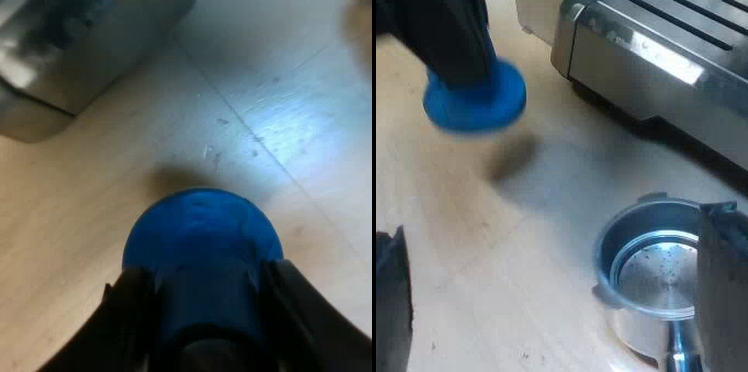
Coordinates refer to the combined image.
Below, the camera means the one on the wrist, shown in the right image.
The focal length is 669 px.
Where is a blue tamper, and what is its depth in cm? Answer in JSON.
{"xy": [474, 100], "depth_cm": 30.8}
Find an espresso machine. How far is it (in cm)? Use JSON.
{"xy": [724, 31], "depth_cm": 33.6}
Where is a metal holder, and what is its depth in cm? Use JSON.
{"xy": [653, 268], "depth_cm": 28.9}
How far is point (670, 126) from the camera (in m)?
0.370
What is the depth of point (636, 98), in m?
0.349
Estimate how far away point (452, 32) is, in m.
0.268
